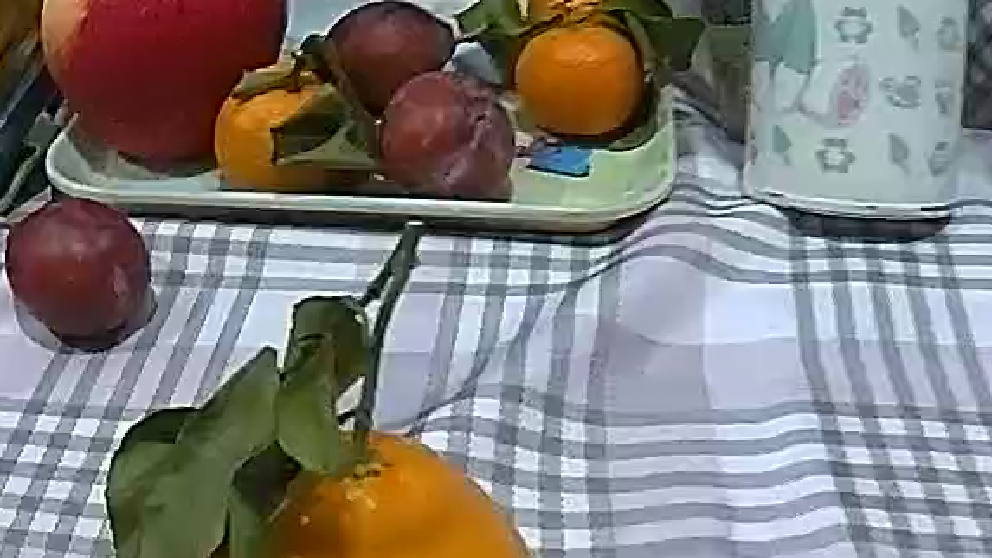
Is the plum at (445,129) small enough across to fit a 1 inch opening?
nope
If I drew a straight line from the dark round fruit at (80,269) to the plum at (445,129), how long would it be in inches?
4.1
